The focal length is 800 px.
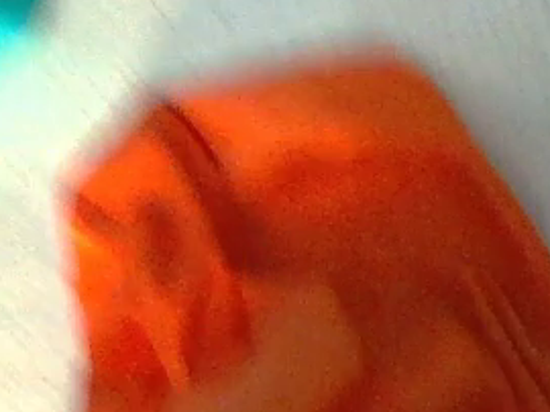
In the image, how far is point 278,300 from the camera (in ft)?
1.141

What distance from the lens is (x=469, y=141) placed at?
337 mm

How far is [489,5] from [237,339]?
0.585 feet

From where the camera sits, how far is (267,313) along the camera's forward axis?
0.347 metres

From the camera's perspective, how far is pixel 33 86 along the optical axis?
0.555 m

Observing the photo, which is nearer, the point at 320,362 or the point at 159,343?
the point at 320,362

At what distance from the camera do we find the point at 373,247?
0.342 meters

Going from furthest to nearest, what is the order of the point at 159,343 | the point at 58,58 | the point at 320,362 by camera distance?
the point at 58,58 > the point at 159,343 > the point at 320,362

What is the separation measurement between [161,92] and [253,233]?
5.09 inches

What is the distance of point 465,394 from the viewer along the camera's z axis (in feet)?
0.981

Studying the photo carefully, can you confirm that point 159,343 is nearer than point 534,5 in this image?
No

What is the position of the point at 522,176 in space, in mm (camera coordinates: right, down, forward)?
(96, -11, 328)

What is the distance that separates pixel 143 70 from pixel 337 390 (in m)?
0.253

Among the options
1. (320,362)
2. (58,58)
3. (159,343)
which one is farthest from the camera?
(58,58)

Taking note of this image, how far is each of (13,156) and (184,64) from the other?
0.558ft

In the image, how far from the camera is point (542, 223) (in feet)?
1.046

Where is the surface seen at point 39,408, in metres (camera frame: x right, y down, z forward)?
(-0.151, 0.130, 0.492)

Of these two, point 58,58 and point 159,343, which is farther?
point 58,58

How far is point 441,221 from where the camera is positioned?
1.088ft

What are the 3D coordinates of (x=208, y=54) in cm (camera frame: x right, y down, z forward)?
(-3.7, -8.3, 44.9)

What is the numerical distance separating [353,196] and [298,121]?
1.82 inches

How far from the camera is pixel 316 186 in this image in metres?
0.367

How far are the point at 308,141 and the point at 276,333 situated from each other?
91mm
